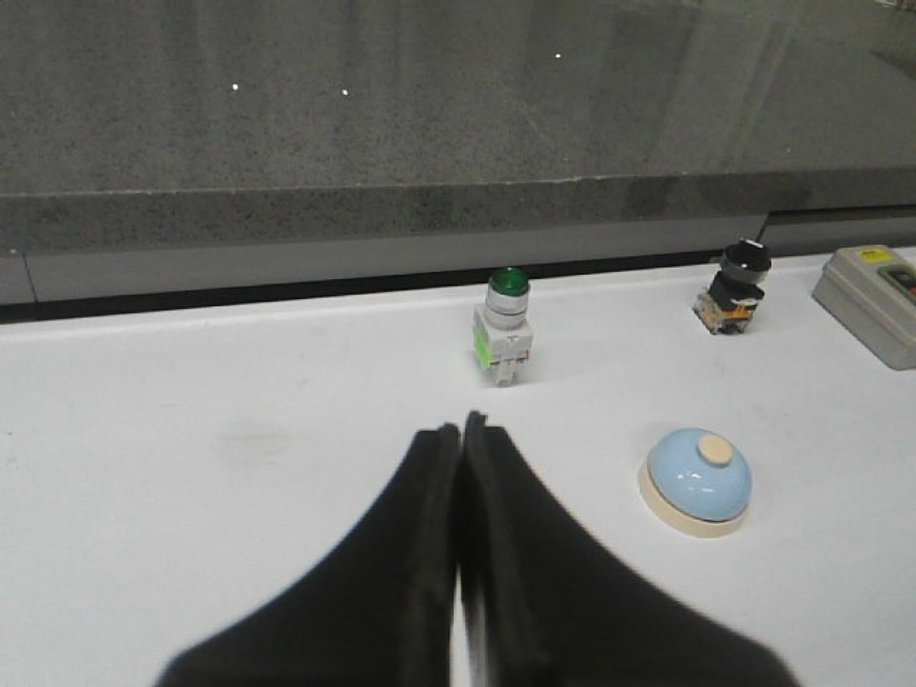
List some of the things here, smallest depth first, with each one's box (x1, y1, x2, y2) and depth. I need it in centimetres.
light blue dome button: [640, 428, 751, 537], 39.3 cm
beige plastic box: [813, 245, 916, 369], 55.8 cm

